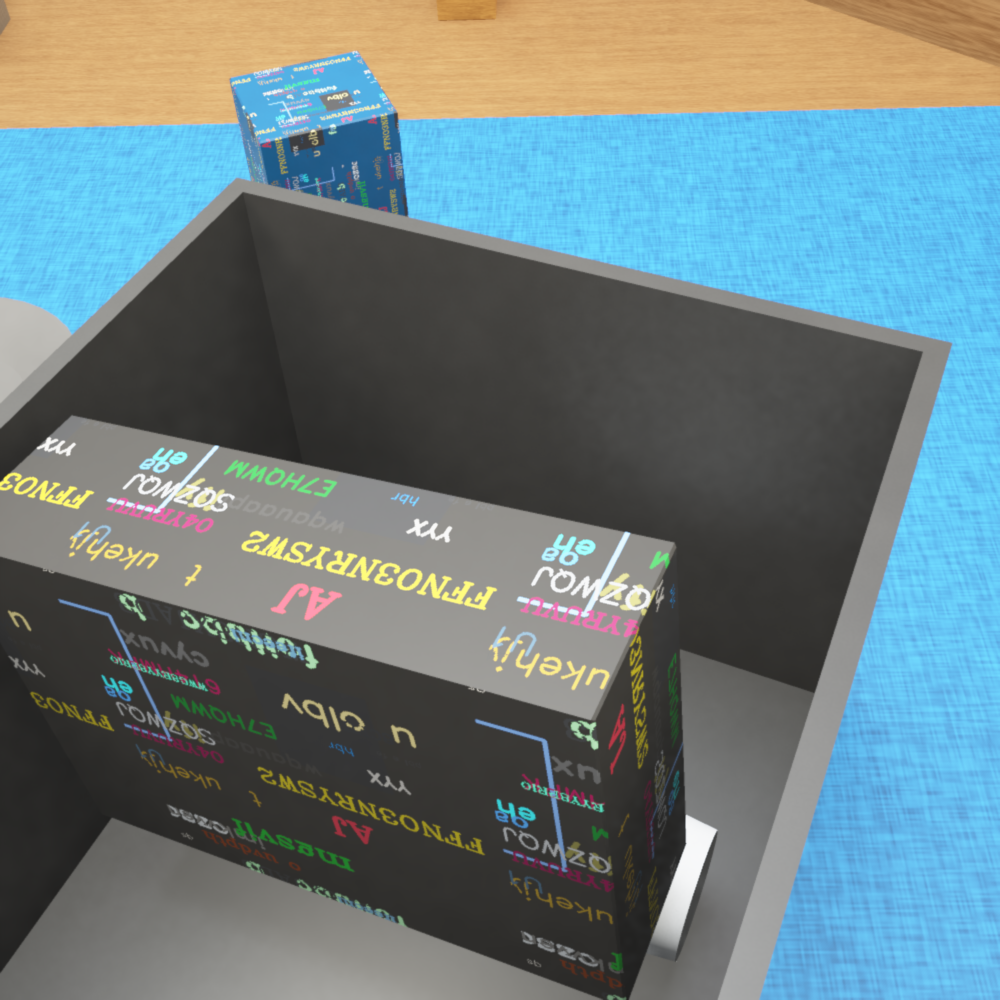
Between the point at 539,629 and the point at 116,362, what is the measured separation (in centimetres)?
22.9

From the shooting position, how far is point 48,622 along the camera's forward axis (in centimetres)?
39.0

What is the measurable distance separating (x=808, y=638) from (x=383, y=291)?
0.250 meters

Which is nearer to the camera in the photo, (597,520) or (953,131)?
(597,520)

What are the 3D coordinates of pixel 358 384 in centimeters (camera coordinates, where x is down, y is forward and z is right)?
(-5.4, 56.6, -6.7)

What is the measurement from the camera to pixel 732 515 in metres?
0.523

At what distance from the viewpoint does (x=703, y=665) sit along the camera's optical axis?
23.56 inches

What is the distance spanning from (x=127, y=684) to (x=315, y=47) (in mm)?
2758

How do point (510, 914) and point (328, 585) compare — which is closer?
point (328, 585)

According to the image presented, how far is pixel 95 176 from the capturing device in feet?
3.053

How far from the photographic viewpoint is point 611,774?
32.4cm

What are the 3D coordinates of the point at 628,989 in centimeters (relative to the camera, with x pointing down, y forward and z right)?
(16.1, 39.6, 4.2)

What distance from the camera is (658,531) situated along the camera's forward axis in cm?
55.0

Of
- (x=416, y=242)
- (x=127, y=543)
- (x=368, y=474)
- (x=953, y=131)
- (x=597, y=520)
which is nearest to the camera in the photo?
(x=127, y=543)

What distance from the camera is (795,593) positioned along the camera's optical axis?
54.1 centimetres

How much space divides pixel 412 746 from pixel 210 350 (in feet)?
0.800

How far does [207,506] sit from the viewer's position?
379 millimetres
